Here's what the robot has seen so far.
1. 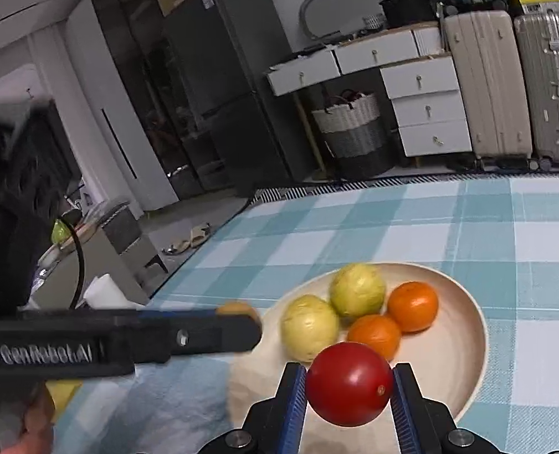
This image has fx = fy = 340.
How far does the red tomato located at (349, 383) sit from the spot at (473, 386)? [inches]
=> 4.3 inches
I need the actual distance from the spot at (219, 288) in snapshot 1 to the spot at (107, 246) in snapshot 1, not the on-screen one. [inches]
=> 36.6 inches
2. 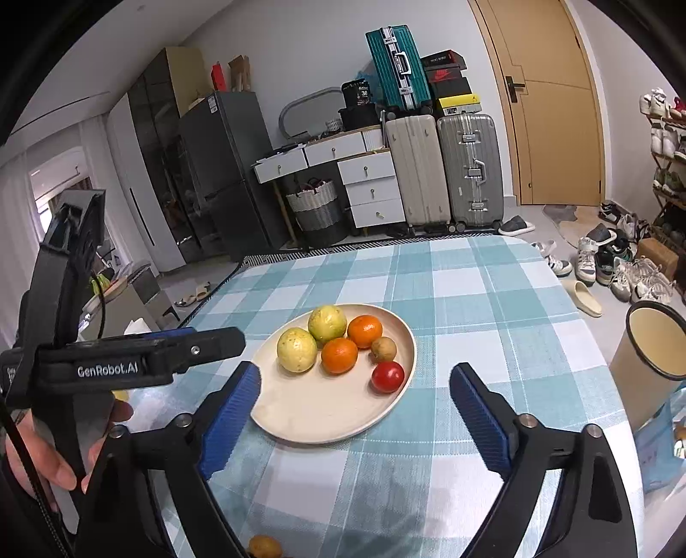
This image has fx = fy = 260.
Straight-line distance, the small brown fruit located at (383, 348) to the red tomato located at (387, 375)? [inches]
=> 1.5 inches
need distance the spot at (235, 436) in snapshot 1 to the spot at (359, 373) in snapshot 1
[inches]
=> 2.0 inches
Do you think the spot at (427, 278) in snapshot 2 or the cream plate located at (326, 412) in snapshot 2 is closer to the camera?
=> the cream plate located at (326, 412) in snapshot 2
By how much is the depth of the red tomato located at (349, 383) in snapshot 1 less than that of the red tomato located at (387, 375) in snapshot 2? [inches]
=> 5.1 inches
